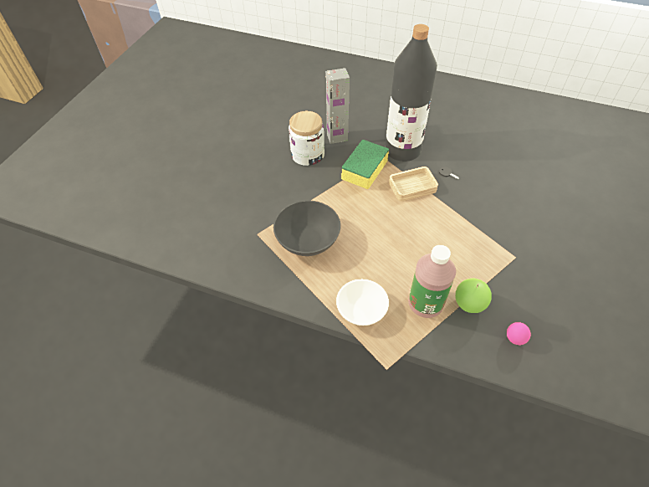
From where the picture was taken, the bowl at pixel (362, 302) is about 36.3 in away.
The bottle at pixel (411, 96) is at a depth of 39.7 in.
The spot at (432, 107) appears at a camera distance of 50.2 in.
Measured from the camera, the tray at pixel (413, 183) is 43.5 in away.
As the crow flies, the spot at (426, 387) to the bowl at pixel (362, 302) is 30.7 in.
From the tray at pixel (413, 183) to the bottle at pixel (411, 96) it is 7.8 in.
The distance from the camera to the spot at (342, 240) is 40.0 in.
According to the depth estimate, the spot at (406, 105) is 40.5 in from the camera.
